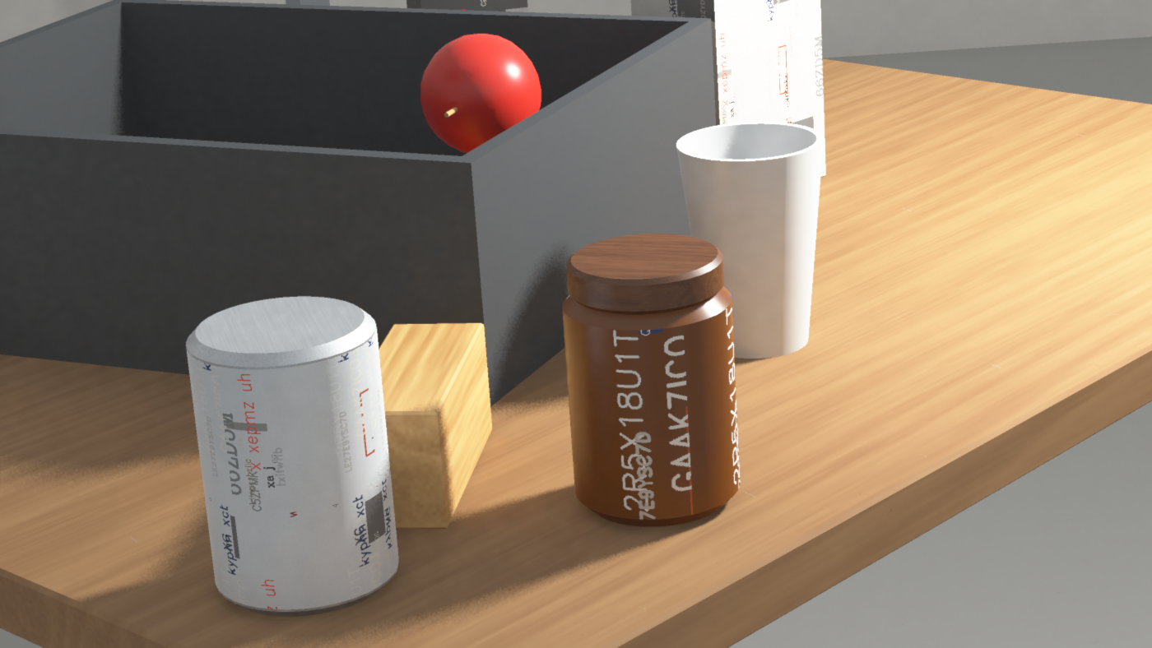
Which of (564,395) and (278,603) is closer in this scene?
(278,603)

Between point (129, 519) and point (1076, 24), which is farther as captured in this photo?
point (1076, 24)

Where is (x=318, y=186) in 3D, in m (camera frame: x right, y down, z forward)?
(-0.122, -0.065, 1.168)

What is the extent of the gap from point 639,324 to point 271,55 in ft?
1.89

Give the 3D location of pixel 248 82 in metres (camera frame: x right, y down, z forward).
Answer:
(-0.201, -0.148, 1.516)

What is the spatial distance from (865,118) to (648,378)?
663 mm

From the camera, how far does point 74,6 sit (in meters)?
4.76

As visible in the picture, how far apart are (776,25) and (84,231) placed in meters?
0.44

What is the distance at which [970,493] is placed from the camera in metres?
1.09

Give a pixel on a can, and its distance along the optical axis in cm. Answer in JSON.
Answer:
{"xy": [294, 455], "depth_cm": 94.0}

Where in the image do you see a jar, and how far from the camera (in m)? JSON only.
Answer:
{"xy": [651, 379], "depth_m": 0.997}

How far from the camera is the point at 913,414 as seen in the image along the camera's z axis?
3.692 feet

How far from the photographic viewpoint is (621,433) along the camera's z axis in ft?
3.31

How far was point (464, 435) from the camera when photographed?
1.07 m

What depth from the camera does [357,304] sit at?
1.18m

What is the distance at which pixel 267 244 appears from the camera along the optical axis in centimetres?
119.1

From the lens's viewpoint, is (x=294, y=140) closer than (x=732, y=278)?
No

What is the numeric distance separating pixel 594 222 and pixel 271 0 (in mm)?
3597

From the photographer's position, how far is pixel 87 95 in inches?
59.51
